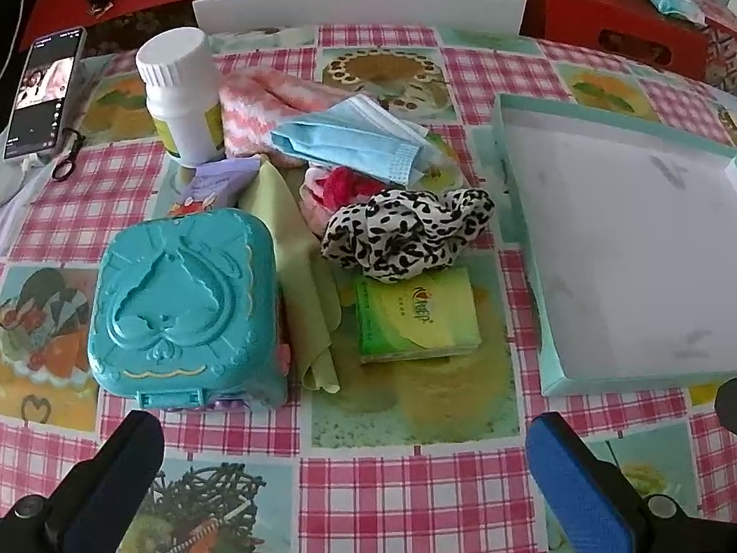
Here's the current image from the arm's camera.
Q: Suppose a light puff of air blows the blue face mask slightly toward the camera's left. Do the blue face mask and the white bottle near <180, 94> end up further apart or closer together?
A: closer together
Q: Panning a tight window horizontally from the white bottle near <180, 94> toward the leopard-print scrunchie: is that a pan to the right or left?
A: right
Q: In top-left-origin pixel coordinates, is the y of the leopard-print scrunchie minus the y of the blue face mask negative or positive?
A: positive
